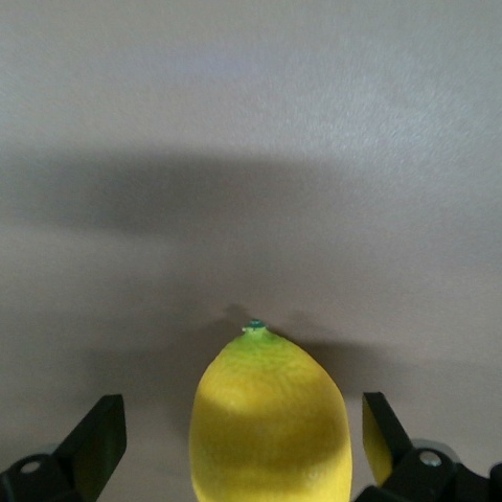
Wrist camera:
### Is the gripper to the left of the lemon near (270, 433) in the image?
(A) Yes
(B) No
A

